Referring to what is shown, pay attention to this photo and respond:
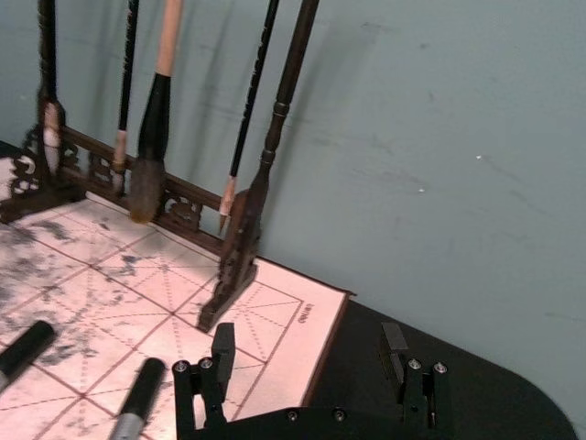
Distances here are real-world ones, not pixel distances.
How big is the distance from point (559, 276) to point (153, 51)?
1.688 ft

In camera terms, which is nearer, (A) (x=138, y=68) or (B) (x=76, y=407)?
(B) (x=76, y=407)

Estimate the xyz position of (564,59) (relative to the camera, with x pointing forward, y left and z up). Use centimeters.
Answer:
(31.1, -23.8, 14.0)

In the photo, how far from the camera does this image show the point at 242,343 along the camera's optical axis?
0.328 meters

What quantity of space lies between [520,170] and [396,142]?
4.82 inches

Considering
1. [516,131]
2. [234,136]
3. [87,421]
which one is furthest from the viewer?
[234,136]

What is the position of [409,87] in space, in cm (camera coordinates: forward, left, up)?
(35.4, -11.7, 13.1)

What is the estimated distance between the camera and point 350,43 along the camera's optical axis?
35.6 centimetres

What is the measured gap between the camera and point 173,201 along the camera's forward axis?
365 mm

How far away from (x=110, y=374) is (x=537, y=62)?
440mm

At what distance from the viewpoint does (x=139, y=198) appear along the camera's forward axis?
328 mm

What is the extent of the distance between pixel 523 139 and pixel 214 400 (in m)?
0.357

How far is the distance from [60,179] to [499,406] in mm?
522

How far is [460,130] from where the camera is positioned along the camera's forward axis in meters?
0.354

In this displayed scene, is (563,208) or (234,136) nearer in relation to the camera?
(563,208)

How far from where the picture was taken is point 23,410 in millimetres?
231

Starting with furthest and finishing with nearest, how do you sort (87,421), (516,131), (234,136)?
(234,136) → (516,131) → (87,421)

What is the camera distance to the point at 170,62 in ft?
0.943

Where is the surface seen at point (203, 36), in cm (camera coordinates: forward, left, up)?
(39.6, 9.6, 20.3)

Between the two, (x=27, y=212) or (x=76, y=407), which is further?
(x=27, y=212)

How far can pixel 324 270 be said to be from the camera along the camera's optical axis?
1.480 ft

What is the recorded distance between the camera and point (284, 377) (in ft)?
1.007

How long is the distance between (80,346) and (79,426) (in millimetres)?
66
